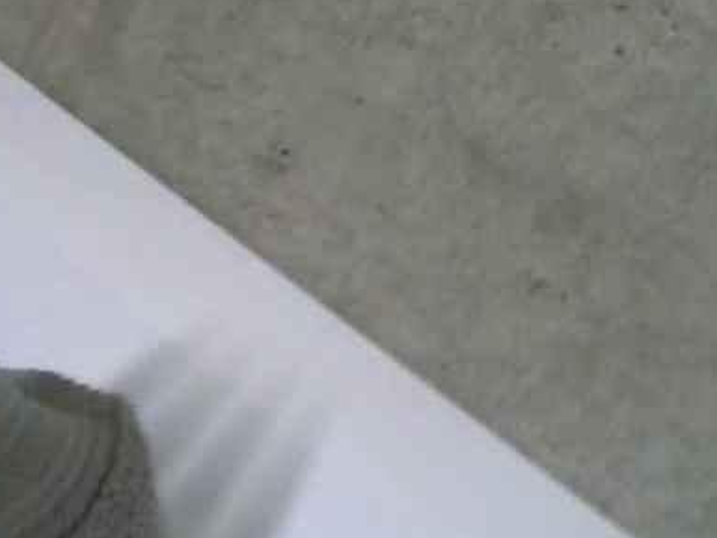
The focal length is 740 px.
Point (x=168, y=408) sits 16 inches from the camera.
The 3D distance between point (x=589, y=241) and point (x=189, y=429) comes to 11 inches.
The camera is separated from point (x=151, y=40) by 21 inches.
The camera's distance to point (x=189, y=429) comes out to 16 inches.
